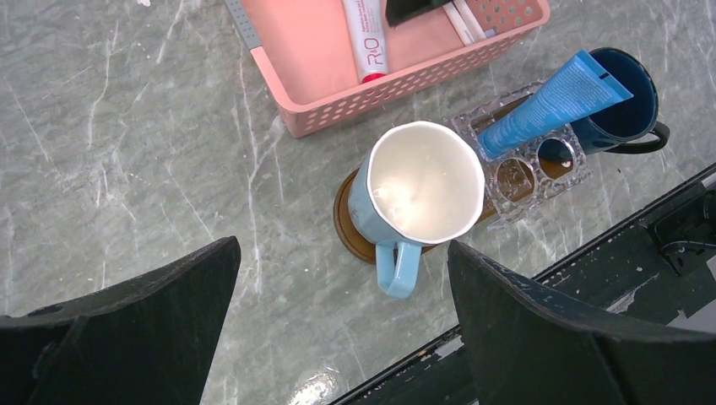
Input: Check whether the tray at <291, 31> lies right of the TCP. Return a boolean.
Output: False
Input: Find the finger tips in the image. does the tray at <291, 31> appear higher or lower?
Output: Higher.
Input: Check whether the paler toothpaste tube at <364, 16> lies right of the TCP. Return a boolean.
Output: True
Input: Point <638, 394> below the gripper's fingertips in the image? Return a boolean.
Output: True.
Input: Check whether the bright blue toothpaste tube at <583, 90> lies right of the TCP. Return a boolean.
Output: True
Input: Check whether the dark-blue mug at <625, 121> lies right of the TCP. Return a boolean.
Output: True
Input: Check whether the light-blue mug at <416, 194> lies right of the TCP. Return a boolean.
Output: True
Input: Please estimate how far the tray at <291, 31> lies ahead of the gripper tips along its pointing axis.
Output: 12.2 in forward.
